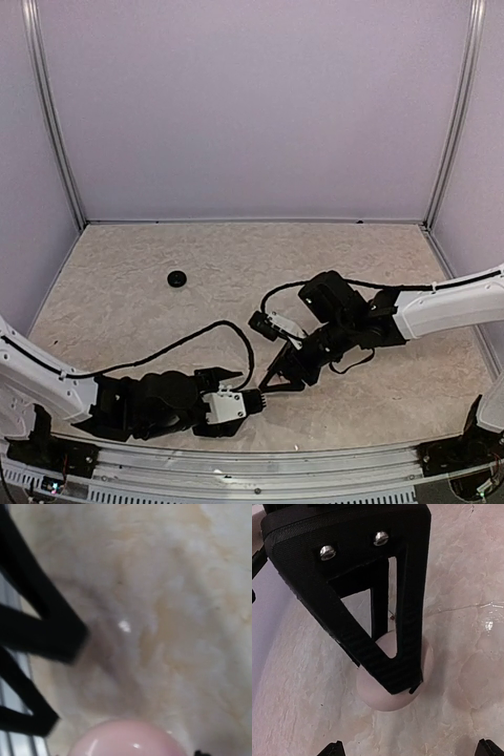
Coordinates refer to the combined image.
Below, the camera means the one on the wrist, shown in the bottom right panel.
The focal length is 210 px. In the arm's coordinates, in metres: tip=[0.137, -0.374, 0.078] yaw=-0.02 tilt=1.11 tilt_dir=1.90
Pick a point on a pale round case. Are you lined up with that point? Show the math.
Pale round case: pixel (371, 691)
Going straight down, the gripper lands at: (464, 753)
Offset right in the image ≈ -0.011 m
Offset up in the image ≈ 0.030 m
Image right, in the arm's axes = (cos(yaw), sin(yaw)) = (cos(-0.02), sin(-0.02)) = (1.000, -0.020)
Image up, in the arm's axes = (-sin(yaw), cos(yaw)) = (0.020, 1.000)
Move = offset right × image right + offset up × image up = -0.011 × (1.000, -0.020) + 0.030 × (0.020, 1.000) = (-0.010, 0.030) m
New position = tip + move = (0.137, -0.374) + (-0.010, 0.030) = (0.127, -0.344) m
Length of the move = √((-0.010)² + 0.030²) = 0.032 m
Lined up (within 0.02 m)? 0.032 ≥ 0.02, so no
